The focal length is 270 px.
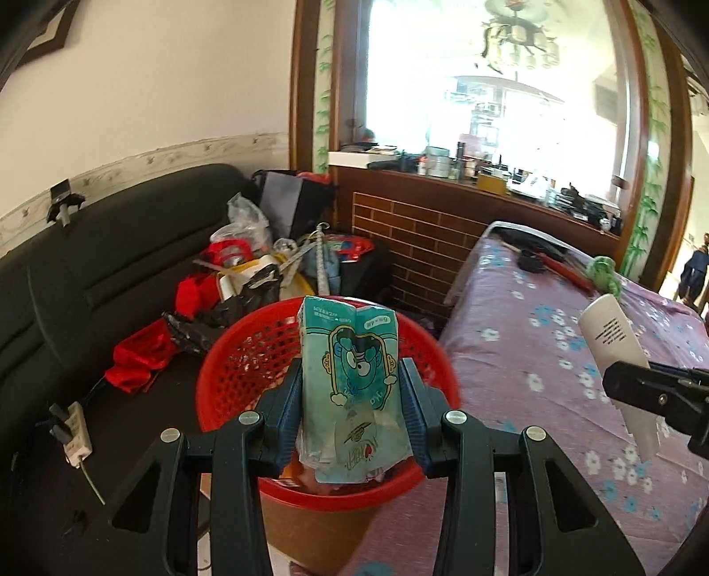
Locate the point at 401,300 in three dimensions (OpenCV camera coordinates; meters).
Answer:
(0.210, 0.024, 1.174)

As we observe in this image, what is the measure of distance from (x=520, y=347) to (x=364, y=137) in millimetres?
1185

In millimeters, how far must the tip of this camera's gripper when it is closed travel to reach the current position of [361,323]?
22

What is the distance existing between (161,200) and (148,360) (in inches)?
21.81

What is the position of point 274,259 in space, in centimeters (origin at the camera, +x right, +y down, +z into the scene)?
(-25.1, -11.3, 83.9)

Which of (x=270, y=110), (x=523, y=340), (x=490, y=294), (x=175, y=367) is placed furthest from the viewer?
(x=270, y=110)

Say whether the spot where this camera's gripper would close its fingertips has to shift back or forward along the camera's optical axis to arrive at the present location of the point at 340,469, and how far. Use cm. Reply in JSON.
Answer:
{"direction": "back", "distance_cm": 3.7}

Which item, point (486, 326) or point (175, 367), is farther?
point (175, 367)

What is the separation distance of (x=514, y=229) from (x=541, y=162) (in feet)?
1.605

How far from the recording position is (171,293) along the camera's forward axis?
77.2 centimetres

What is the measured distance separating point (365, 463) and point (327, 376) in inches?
1.62

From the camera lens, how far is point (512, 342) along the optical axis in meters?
0.285

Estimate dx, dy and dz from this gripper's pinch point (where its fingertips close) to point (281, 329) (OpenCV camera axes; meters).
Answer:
(-0.073, 0.001, 0.140)

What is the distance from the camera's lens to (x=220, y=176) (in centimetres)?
93.8

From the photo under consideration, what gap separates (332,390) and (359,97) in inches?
52.10

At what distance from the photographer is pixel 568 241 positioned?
0.681 m

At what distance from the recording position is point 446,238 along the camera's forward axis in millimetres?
930

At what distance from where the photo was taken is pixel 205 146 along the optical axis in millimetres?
986

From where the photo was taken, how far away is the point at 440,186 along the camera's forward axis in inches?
33.81

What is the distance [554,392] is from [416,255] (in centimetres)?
85.9

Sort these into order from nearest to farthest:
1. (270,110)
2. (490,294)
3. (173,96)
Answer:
(490,294), (173,96), (270,110)

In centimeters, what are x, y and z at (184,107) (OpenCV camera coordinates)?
(-73.3, -81.5, 80.0)

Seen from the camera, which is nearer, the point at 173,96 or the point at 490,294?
the point at 490,294

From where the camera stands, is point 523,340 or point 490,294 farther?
point 490,294

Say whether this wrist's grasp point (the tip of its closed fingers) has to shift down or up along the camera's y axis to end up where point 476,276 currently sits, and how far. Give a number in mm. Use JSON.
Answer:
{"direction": "up", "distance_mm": 67}

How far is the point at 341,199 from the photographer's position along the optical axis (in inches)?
45.64

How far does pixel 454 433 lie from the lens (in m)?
0.071
